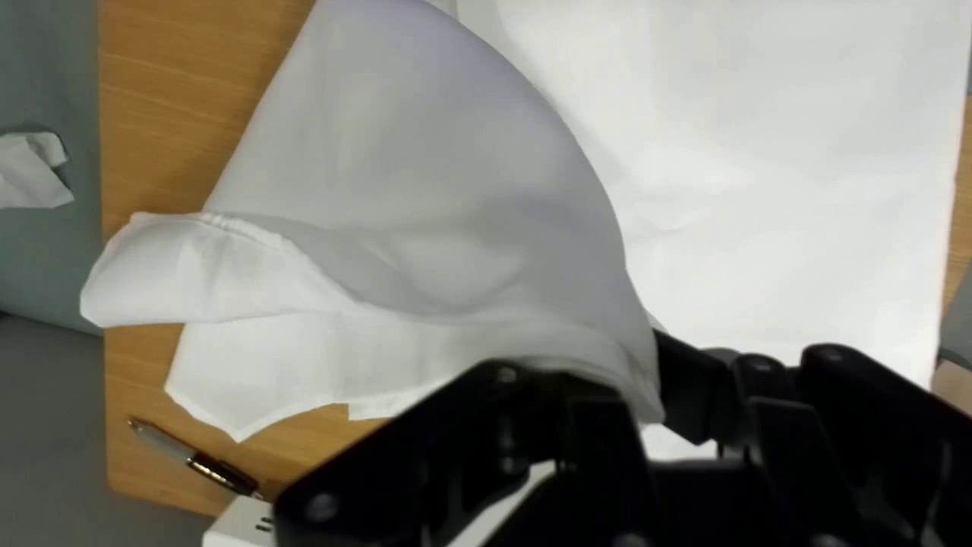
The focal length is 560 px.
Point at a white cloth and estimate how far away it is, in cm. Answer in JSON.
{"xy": [32, 150], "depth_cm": 80.2}
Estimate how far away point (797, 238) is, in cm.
39.2
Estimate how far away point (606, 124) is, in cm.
38.2
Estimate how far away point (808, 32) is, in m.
0.352
